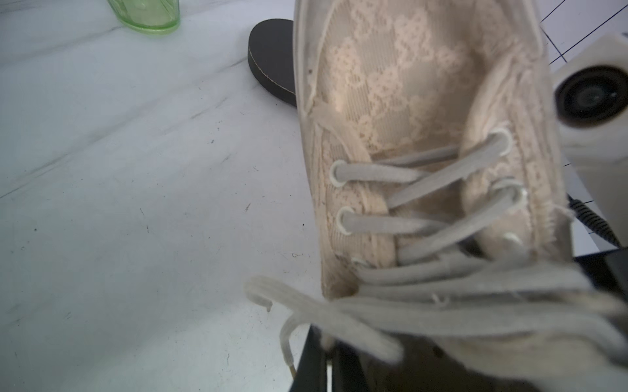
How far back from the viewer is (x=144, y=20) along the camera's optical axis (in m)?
0.224

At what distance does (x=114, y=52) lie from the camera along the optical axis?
8.22 inches

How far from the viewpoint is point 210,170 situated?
203 mm

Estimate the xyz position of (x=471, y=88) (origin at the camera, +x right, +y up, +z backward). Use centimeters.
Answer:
(4.6, 3.1, -6.8)

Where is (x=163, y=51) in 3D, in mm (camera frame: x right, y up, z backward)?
(-165, 140, -227)

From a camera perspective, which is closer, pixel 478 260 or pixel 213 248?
pixel 478 260

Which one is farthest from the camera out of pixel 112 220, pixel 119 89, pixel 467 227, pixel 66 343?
pixel 119 89

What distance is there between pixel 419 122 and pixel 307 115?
0.038m

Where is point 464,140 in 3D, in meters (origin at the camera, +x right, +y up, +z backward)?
(0.041, 0.015, -0.064)

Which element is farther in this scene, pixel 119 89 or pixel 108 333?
pixel 119 89

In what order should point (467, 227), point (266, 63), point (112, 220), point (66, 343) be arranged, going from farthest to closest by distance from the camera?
point (266, 63) → point (112, 220) → point (66, 343) → point (467, 227)

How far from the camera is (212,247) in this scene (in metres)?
0.183

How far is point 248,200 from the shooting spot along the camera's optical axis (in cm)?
20.7

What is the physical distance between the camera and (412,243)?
2.72 inches

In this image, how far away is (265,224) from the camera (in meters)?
0.204

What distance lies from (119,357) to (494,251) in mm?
215

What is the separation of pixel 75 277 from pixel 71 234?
28 millimetres

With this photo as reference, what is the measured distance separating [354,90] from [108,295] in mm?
201

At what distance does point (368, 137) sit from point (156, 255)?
0.180 meters

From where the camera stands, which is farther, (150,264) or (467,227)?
(150,264)

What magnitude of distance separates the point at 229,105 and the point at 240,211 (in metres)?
0.111

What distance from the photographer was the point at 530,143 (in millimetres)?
60

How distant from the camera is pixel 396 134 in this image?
0.250 feet
